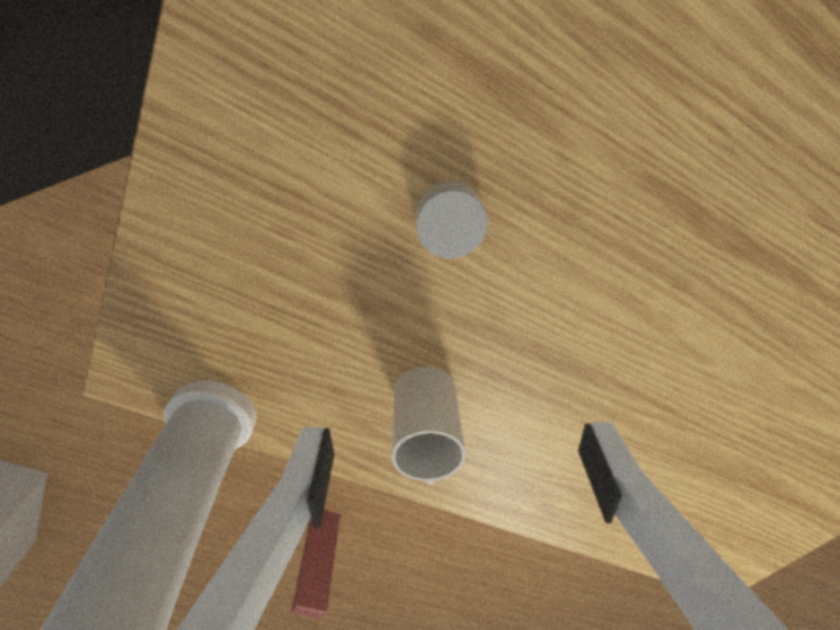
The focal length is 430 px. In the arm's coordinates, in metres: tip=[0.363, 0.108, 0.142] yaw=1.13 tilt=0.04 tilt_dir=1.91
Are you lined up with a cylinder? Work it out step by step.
Cylinder: at (450, 219)
Spot straight below the gripper: (426, 213)
Error right in the picture ~ 0.019 m
Error up in the picture ~ -0.005 m
Picture right, in the arm's axes = (cos(yaw), sin(yaw)) = (cos(1.13), sin(1.13)) = (0.427, 0.904)
Picture up, in the arm's axes = (-sin(yaw), cos(yaw)) = (-0.904, 0.427)
Move = error right * picture right + error up * picture up = 0.019 * (0.427, 0.904) + (-0.005) * (-0.904, 0.427) = (0.013, 0.015) m
Target = tip + move = (0.363, 0.108) + (0.013, 0.015) = (0.376, 0.123) m
Distance to move = sqrt(0.013**2 + 0.015**2) = 0.01985 m
Lined up (within 0.02 m)? 0.01985 < 0.02, so yes
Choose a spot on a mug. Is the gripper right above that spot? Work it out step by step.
Mug: at (421, 414)
Spot straight below the gripper: (426, 213)
Error right in the picture ~ -0.008 m
Error up in the picture ~ -0.173 m
Picture right, in the arm's axes = (cos(yaw), sin(yaw)) = (cos(1.13), sin(1.13)) = (0.427, 0.904)
Picture up, in the arm's axes = (-sin(yaw), cos(yaw)) = (-0.904, 0.427)
Move = error right * picture right + error up * picture up = -0.008 * (0.427, 0.904) + (-0.173) * (-0.904, 0.427) = (0.153, -0.081) m
Target = tip + move = (0.363, 0.108) + (0.153, -0.081) = (0.516, 0.027) m
Distance to move = sqrt(0.153**2 + (-0.081)**2) = 0.173 m
Lined up (within 0.02 m)? 0.173 >= 0.02, so no
